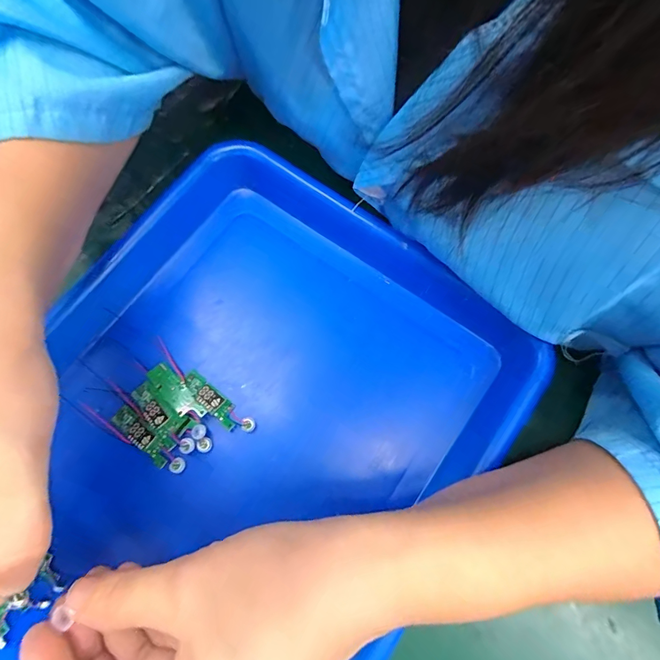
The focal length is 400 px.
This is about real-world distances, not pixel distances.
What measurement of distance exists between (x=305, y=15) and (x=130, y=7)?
0.088 metres

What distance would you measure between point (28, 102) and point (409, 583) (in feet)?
0.818

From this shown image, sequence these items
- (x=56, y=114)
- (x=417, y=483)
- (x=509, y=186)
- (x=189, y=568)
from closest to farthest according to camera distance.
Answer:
(x=189, y=568) < (x=509, y=186) < (x=56, y=114) < (x=417, y=483)

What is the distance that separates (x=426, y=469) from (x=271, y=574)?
0.404ft

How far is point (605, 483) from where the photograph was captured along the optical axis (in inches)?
6.32

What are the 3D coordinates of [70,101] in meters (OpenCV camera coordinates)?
(-0.119, -0.105, 0.186)

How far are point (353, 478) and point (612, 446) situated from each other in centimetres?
13.4

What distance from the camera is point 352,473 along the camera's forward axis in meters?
0.246

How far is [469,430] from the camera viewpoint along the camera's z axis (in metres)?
0.228

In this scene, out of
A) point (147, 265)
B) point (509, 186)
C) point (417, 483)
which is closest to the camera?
point (509, 186)

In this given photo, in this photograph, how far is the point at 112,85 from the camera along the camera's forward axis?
0.198 metres

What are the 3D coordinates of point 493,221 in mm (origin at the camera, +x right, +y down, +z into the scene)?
(71, -47, 175)

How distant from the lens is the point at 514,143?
157mm

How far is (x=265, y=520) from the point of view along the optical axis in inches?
9.36

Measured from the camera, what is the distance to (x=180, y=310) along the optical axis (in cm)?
25.8

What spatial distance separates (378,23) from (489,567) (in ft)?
0.702

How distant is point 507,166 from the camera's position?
160 mm

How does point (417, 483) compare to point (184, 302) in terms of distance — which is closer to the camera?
point (417, 483)

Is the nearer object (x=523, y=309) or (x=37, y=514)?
(x=37, y=514)

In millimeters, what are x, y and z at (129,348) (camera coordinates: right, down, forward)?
(-121, 11, 242)

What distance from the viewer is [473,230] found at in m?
0.185

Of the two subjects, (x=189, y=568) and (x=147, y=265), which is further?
(x=147, y=265)

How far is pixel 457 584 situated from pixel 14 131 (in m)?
0.254
